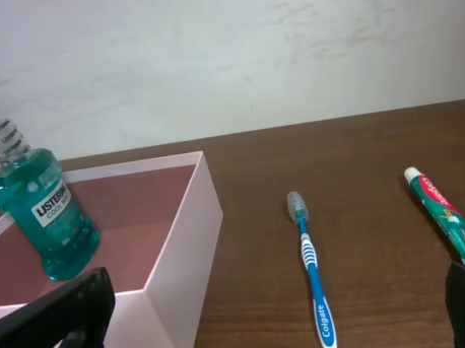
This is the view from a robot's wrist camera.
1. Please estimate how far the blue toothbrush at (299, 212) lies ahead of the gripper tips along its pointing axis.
9.4 inches
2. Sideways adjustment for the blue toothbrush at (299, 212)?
1.2 inches right
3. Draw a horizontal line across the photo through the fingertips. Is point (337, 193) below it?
no
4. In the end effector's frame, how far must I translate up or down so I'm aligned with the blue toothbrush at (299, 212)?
5.1 inches down
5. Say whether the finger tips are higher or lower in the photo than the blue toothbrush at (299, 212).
lower
